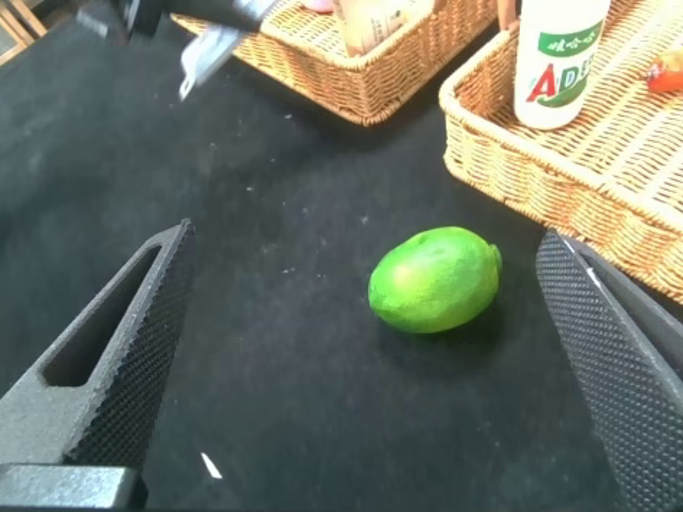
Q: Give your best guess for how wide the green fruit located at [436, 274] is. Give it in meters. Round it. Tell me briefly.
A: I'd say 0.08 metres.
